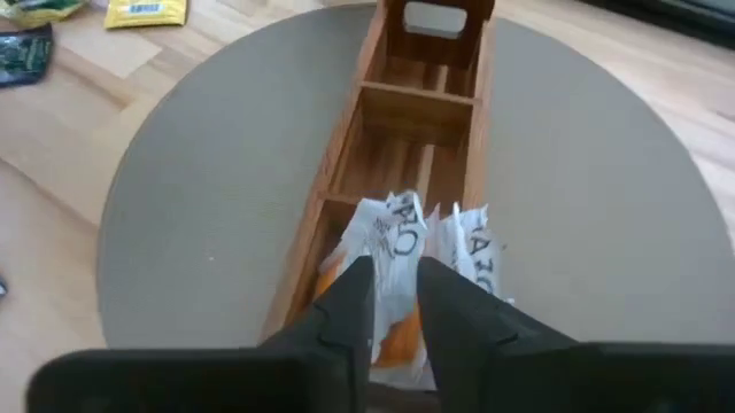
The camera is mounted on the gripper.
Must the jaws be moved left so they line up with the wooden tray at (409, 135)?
no
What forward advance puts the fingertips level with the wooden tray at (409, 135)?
Looks like 14.4 cm.
